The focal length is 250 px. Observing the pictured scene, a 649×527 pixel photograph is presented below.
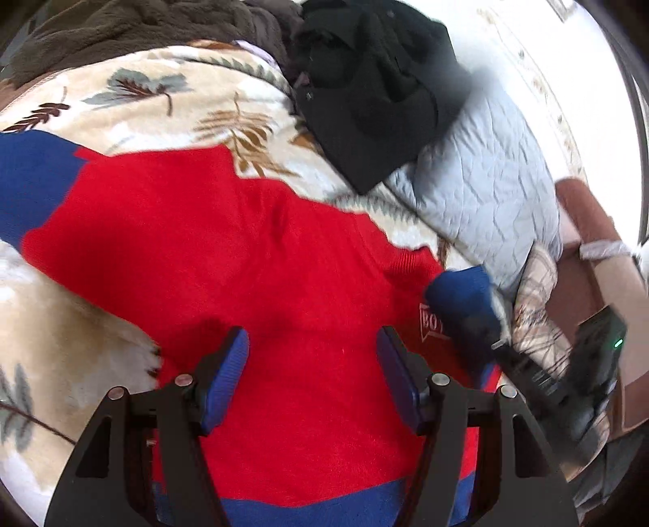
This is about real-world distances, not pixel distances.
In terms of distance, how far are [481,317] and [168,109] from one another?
1.276ft

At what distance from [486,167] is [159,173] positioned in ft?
1.64

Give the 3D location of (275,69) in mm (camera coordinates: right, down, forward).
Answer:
(-66, -349, 342)

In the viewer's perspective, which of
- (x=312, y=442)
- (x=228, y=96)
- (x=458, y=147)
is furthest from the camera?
(x=458, y=147)

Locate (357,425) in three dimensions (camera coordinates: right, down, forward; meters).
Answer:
(0.036, 0.126, 0.165)

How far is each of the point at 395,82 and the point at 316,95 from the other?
0.13 meters

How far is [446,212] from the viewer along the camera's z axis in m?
0.39

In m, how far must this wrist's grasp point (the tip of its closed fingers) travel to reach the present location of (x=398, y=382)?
0.06

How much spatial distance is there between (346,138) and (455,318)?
0.28 meters

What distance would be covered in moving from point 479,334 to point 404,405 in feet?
0.44

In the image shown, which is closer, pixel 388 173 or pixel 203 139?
pixel 203 139

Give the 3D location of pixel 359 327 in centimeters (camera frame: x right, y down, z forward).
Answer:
(4.2, 5.5, 21.5)

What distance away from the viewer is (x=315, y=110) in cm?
32.9

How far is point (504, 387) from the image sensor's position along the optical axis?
0.06m

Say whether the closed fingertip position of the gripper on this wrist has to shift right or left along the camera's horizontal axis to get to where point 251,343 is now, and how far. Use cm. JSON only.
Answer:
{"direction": "left", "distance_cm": 3.9}

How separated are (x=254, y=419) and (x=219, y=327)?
0.195ft

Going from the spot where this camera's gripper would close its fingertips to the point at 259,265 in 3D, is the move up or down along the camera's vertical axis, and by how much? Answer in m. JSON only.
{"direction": "up", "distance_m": 0.035}

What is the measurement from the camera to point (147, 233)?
0.13 meters

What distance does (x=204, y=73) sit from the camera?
0.27m

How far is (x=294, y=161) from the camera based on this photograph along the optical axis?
1.005ft

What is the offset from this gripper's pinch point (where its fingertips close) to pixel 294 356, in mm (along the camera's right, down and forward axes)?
(-12, 28, 34)

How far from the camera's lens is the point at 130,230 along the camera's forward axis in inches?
5.04

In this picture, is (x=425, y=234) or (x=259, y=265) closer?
(x=259, y=265)

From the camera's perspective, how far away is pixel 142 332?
0.412 feet

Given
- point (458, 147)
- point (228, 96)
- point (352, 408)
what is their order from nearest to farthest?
1. point (352, 408)
2. point (228, 96)
3. point (458, 147)

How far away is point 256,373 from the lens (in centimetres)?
14.1

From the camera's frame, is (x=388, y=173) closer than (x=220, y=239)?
No
